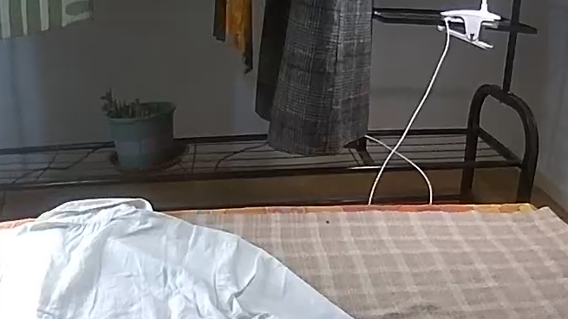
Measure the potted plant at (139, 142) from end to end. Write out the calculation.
True size: about 14.5 cm
Endpoints: (138, 98), (140, 168)
Apparent size = sqrt((140 - 138)^2 + (168 - 98)^2) = 70 px
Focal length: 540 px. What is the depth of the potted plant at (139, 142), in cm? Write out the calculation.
Depth = focal length * true size / apparent size = 540 * 14.5 / 70 = 111.9 cm
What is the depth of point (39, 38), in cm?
139.3
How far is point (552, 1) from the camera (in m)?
1.480
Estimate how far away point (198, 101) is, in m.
1.562
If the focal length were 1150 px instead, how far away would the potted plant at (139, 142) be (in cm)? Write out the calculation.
Depth = focal length * true size / apparent size = 1150 * 14.5 / 70 = 238.2 cm
